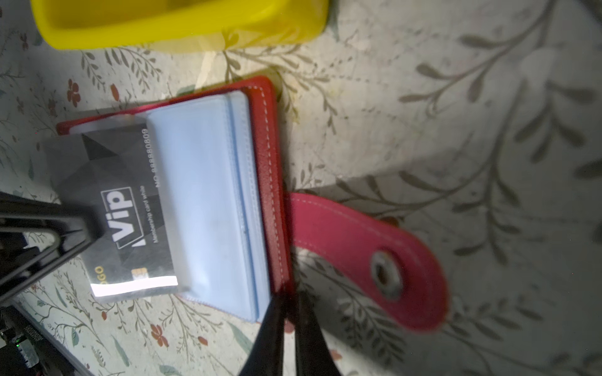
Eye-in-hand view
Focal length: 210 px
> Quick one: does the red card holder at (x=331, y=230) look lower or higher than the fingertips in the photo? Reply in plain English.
In the photo, the red card holder at (x=331, y=230) appears higher than the fingertips.
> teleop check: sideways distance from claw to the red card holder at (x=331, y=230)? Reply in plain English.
Laterally, the red card holder at (x=331, y=230) lies away from the gripper tips by 1.4 centimetres to the right.
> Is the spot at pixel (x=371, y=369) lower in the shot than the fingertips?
Yes.
